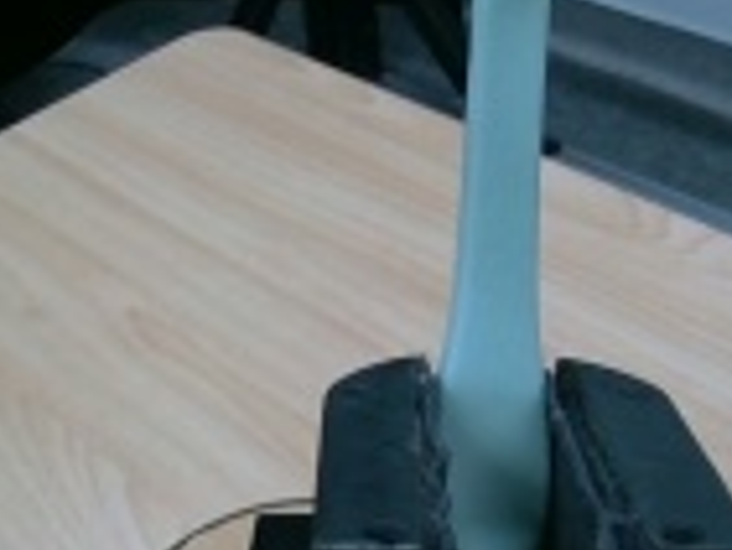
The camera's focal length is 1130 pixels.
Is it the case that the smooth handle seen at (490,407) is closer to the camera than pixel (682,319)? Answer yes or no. yes
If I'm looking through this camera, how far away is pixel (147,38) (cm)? 163.0 cm
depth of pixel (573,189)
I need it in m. 0.485 m
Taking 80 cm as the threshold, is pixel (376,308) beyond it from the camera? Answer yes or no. no
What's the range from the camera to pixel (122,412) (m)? 0.405 m
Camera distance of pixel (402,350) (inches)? 16.4 in
